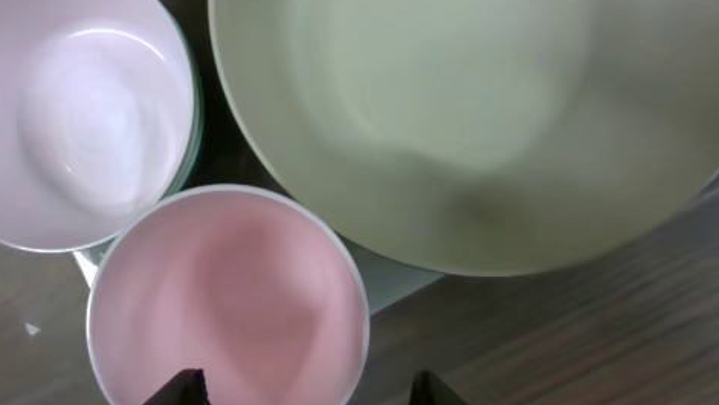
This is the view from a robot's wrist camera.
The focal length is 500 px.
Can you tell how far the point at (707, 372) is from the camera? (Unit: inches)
10.3
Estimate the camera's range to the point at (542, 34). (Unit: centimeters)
23.0
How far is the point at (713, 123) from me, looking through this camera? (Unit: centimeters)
19.1
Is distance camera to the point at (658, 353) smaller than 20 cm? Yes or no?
No.
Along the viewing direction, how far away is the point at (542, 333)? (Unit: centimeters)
26.0
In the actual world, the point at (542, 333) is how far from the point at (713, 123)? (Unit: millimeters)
123
